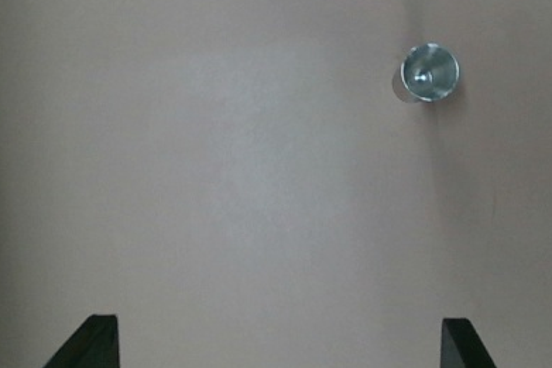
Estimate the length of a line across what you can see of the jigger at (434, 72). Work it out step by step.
Real size ≈ 6.6 cm
Endpoints: (394, 72), (460, 72)
Size in the image = 460 − 394 = 66 px
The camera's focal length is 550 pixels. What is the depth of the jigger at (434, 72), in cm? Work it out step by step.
Distance from the camera = focal length × real size / size in the image = 550 × 6.6 / 66 = 55.0 cm
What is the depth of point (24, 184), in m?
0.578
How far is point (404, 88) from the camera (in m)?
0.562
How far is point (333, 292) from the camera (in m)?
0.565
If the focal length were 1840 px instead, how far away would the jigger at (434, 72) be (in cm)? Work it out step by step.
Distance from the camera = focal length × real size / size in the image = 1840 × 6.6 / 66 = 184.0 cm
